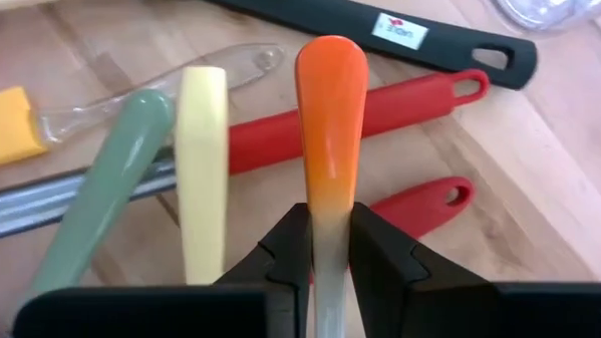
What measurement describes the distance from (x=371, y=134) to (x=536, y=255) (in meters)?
0.10

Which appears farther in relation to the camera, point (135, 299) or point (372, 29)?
point (372, 29)

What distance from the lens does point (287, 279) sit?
6.0 centimetres

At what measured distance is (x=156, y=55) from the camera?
158mm

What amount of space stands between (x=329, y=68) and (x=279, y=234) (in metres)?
0.04

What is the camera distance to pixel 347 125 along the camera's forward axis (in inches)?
3.50

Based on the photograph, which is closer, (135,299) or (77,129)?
(135,299)

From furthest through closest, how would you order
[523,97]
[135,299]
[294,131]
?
[523,97], [294,131], [135,299]

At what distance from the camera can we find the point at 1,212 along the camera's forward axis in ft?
0.39

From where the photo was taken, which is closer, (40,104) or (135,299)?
(135,299)

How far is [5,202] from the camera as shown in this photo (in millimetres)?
121

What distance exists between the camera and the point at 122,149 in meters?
0.12

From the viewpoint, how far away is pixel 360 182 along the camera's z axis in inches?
6.23

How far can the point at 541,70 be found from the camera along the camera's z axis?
16.4cm

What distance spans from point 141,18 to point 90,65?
33 millimetres

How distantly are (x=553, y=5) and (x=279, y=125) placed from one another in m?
0.16

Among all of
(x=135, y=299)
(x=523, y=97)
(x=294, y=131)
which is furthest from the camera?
(x=523, y=97)

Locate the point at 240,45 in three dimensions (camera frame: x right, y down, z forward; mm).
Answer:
(-29, -60, 159)

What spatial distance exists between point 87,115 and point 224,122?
8.1 centimetres

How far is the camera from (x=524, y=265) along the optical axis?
0.16 meters

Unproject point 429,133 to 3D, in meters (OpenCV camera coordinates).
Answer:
(0.064, -0.017, 0.161)

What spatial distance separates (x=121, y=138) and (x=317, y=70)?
0.08 metres

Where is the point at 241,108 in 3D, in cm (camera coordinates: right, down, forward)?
(-2.8, -2.9, 15.8)
